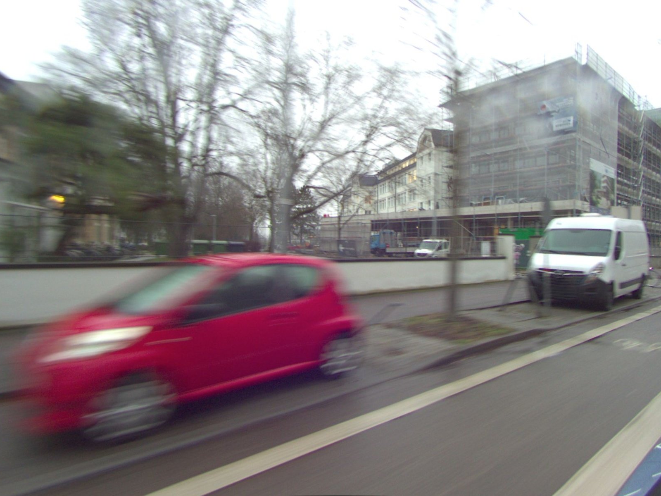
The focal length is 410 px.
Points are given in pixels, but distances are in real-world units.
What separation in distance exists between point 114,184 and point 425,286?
363 inches

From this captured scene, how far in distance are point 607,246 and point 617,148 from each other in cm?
4755

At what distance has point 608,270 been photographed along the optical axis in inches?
397

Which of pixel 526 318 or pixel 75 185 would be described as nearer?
pixel 526 318

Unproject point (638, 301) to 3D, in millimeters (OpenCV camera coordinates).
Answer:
(9013, 1503, 11769)

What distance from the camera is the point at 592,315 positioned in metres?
9.41

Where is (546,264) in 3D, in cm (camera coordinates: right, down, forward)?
(499, 37, 935)

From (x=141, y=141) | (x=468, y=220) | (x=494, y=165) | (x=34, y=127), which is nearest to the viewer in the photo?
(x=34, y=127)

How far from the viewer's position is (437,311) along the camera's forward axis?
865 centimetres

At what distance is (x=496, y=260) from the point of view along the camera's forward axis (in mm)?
16098

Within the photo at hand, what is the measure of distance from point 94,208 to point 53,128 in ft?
6.80

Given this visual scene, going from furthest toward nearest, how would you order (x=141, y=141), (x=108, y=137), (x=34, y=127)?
(x=141, y=141) → (x=108, y=137) → (x=34, y=127)

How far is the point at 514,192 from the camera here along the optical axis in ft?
152

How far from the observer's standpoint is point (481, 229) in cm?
5168

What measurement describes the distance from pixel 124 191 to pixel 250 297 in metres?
5.99

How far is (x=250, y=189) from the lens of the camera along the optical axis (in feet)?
63.8

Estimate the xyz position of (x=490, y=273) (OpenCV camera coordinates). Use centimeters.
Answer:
(626, 96, 1585)

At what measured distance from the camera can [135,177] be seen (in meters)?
12.8

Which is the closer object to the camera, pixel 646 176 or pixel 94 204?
pixel 94 204

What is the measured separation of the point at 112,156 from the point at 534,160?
51.4 meters

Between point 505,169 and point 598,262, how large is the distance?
42426mm

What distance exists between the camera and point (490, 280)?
15852 millimetres

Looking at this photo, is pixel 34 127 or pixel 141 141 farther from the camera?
pixel 141 141
